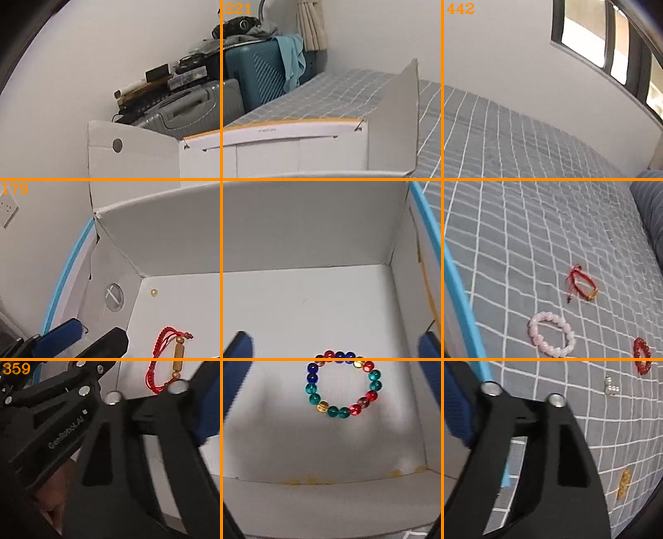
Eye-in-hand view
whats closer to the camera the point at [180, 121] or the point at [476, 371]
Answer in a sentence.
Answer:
Of the two, the point at [180, 121] and the point at [476, 371], the one nearest the camera is the point at [476, 371].
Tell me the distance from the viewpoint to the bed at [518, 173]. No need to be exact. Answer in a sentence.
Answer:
The distance between the lens and the bed at [518, 173] is 471 millimetres.
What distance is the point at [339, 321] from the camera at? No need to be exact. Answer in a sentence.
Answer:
The estimated depth of the point at [339, 321] from the camera is 246 millimetres.
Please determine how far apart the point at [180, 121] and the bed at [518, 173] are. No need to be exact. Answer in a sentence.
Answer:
Measured in 3D, the distance from the point at [180, 121] to the bed at [518, 173] is 912 millimetres.
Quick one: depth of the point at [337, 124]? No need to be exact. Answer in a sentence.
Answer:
From the viewpoint of this photo, the point at [337, 124] is 381 millimetres away.
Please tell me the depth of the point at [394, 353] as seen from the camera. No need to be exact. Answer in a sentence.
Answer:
From the viewpoint of this photo, the point at [394, 353] is 225 millimetres away.
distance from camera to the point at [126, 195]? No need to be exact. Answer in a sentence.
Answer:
The point at [126, 195] sits 232 millimetres from the camera.
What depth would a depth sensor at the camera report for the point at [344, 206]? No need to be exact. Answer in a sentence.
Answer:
The point at [344, 206] appears at a camera distance of 219 millimetres.
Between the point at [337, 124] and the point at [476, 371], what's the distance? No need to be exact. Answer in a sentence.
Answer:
A straight line from the point at [337, 124] to the point at [476, 371] would be 409 millimetres long.
